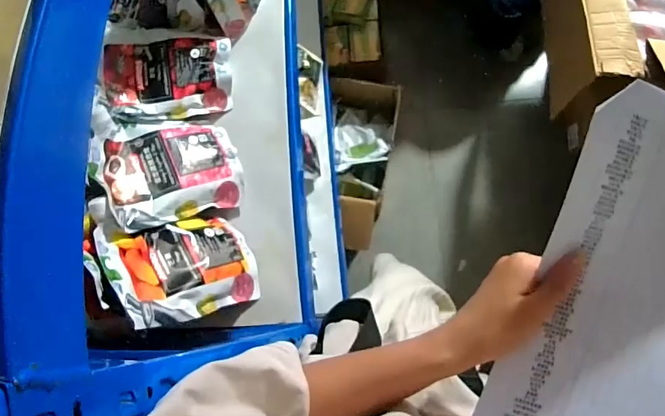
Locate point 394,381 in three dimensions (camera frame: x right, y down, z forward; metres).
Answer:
(0.042, 0.124, 0.315)

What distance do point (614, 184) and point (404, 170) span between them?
1129 mm

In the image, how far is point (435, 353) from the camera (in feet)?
1.01

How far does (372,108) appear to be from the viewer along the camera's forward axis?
52.22 inches

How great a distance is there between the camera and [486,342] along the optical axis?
0.30 m

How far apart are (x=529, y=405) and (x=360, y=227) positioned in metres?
0.90

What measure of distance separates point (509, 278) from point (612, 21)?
74.4 cm

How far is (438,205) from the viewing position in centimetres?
134.5

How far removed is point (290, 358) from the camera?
1.099 ft

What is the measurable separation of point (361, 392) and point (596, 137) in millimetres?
238

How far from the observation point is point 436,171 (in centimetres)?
137.4

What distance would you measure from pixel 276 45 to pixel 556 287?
59.6 centimetres

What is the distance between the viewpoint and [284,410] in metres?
0.31

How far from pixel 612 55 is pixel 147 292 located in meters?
0.87

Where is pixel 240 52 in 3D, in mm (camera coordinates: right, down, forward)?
(-157, -255, 736)

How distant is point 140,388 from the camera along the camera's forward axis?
0.21 m

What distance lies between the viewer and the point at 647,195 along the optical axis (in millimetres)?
268

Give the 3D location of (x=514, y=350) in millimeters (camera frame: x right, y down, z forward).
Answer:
(127, 103, 303)
